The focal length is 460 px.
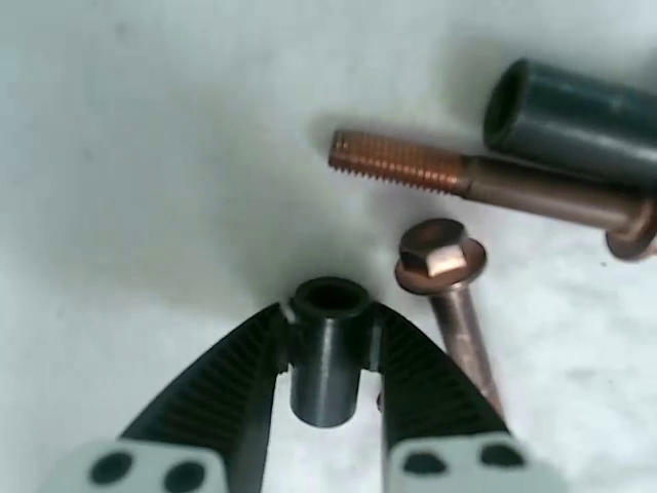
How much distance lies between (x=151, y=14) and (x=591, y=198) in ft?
0.325

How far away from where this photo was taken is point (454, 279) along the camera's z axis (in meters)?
0.105

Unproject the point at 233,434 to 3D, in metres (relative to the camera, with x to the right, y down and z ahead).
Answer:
(-0.019, 0.034, 0.084)

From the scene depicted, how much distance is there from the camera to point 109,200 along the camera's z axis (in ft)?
0.370

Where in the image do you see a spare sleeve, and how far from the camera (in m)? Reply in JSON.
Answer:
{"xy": [575, 119], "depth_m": 0.090}

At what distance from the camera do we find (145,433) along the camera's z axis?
0.083 metres

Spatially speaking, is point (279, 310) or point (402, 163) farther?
point (279, 310)

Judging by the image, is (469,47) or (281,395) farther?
(281,395)

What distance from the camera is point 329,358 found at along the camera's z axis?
0.373 feet

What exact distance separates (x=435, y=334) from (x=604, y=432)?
2.37 inches

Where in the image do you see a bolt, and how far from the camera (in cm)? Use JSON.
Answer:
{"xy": [457, 308], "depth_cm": 11.5}

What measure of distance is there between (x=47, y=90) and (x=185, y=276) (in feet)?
0.171

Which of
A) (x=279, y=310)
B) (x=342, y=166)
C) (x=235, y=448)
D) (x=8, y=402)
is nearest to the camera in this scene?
(x=235, y=448)

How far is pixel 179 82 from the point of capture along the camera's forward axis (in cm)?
10.0

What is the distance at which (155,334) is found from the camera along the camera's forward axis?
0.427 feet

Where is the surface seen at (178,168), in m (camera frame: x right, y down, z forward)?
(-0.037, -0.018, 0.108)

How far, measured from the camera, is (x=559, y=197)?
9.9cm

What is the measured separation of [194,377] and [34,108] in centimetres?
7.0

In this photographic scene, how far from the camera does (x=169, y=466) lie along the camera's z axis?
2.87 inches
